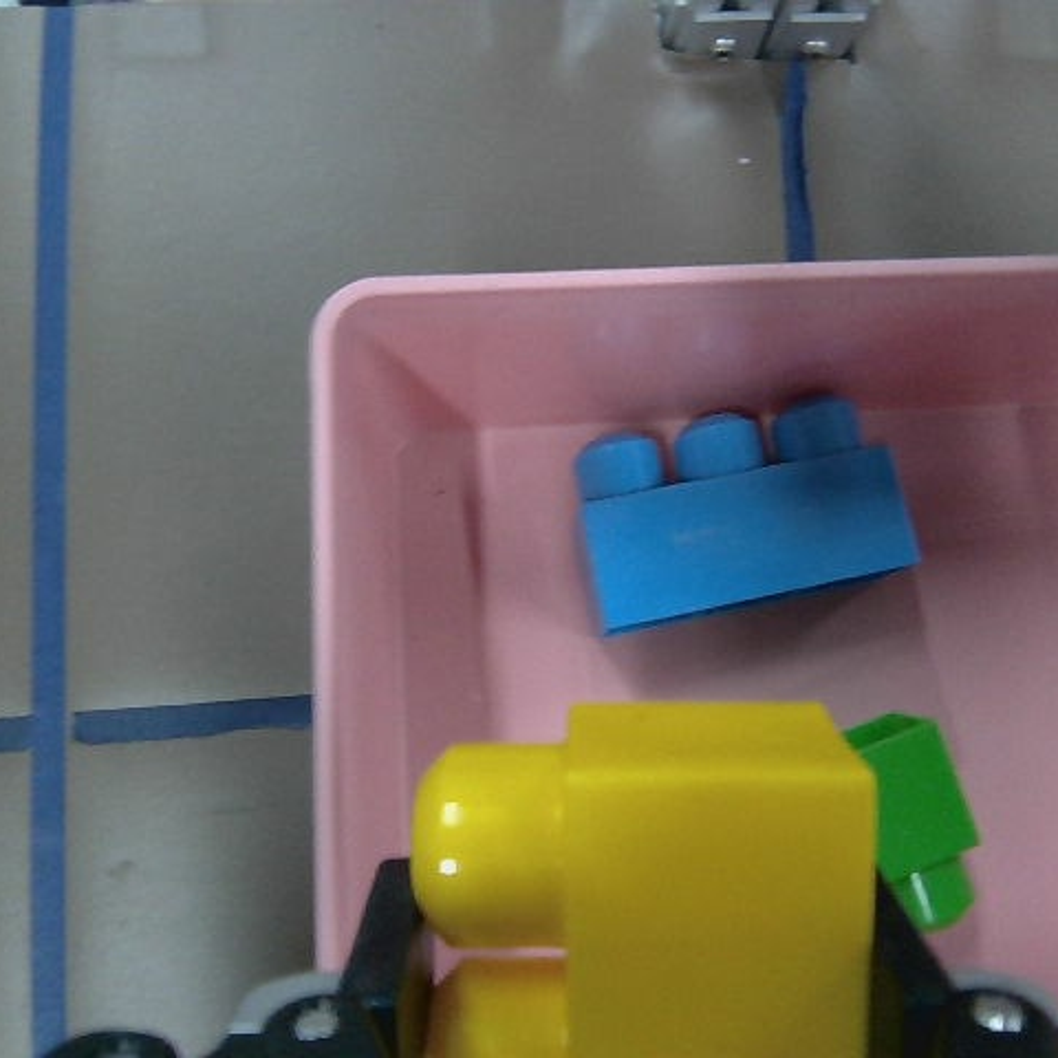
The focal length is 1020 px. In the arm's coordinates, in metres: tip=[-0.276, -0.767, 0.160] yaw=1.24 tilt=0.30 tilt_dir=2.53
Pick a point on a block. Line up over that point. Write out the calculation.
Block: pixel (750, 527)
Where the gripper would land: (636, 899)
Gap right in the image ≈ 0.055 m
Gap up in the image ≈ 0.082 m
Image right, in the arm's axes = (cos(yaw), sin(yaw)) = (cos(1.24), sin(1.24)) = (0.325, 0.946)
Image up, in the arm's axes = (-sin(yaw), cos(yaw)) = (-0.946, 0.325)
Move = gap right * image right + gap up * image up = 0.055 * (0.325, 0.946) + 0.082 * (-0.946, 0.325) = (-0.060, 0.079) m
Goal = tip + move = (-0.276, -0.767) + (-0.060, 0.079) = (-0.336, -0.688) m
Length of the move = sqrt((-0.060)^2 + 0.079^2) = 0.099 m
Lined up already (within 0.02 m)? 0.099 >= 0.02, so no
